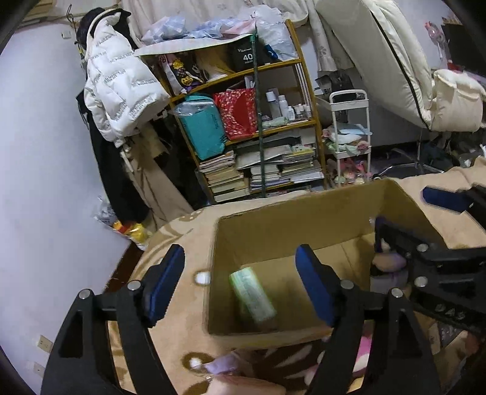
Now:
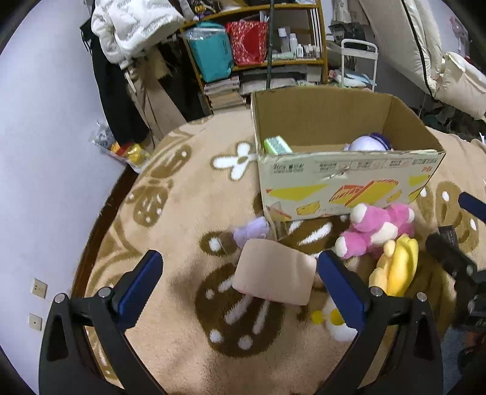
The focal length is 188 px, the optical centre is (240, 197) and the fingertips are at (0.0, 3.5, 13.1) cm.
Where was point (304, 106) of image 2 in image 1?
[282, 221]
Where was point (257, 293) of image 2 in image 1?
out of view
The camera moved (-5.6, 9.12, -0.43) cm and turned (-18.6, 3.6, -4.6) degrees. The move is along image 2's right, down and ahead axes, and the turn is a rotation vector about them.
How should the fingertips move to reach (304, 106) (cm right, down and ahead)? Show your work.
Same point in image 1: (282, 221)
Lens distortion: too large to triangulate
Depth by eye ≈ 23.5 cm
Right of the camera ≈ 9.3 cm
Down from the camera ≈ -13.1 cm
From the fingertips = (right, down, depth) - fingertips = (9.3, -13.1, 23.5) - (0.0, 3.5, 13.1) = (9.3, -16.6, 10.4) cm
Is that point where the fingertips would close? no
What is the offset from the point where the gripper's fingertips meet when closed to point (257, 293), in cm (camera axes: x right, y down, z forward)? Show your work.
Same point in image 1: out of view, so can't triangulate
Depth by eye ≈ 14.0 cm
Right of the camera ≈ 1.4 cm
Down from the camera ≈ 7.8 cm
From the fingertips = (right, down, depth) - fingertips = (1.4, 7.8, 14.0) - (0.0, 3.5, 13.1) = (1.4, 4.3, 0.9) cm
Is that point where the fingertips would close? no
